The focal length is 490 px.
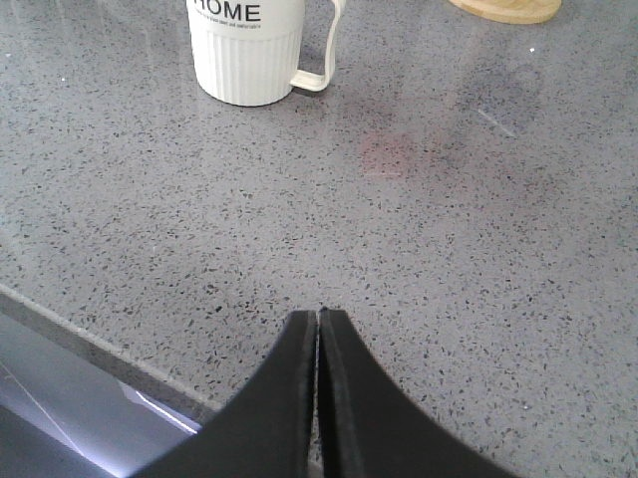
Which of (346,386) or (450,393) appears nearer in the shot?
(346,386)

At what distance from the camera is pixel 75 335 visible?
0.237 metres

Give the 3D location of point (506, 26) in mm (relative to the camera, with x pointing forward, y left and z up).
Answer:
(488, -188, 198)

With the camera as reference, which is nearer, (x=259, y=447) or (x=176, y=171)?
(x=259, y=447)

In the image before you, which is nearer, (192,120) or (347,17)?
(192,120)

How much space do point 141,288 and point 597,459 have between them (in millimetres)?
231

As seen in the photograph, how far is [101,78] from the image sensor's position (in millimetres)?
357

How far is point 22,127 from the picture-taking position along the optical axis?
318 millimetres

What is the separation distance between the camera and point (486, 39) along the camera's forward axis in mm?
466

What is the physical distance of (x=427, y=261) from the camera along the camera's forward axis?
0.284 meters

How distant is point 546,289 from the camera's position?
11.03 inches

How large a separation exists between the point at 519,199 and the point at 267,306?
18.7cm

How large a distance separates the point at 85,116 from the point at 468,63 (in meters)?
0.314

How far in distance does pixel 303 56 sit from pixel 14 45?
21.8 centimetres

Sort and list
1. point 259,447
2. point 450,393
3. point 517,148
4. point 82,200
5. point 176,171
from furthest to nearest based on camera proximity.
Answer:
point 517,148 > point 176,171 > point 82,200 > point 450,393 > point 259,447

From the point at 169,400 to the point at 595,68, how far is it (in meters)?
0.456

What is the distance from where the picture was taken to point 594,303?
278mm

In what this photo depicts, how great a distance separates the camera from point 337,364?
8.7 cm

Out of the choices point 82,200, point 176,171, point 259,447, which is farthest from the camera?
point 176,171

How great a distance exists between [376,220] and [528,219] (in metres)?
0.100

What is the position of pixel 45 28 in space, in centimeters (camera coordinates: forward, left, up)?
(38.3, 20.9, 15.4)

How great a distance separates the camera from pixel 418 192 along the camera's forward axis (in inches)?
12.66

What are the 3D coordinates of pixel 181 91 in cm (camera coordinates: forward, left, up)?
(35.9, 9.7, 9.9)
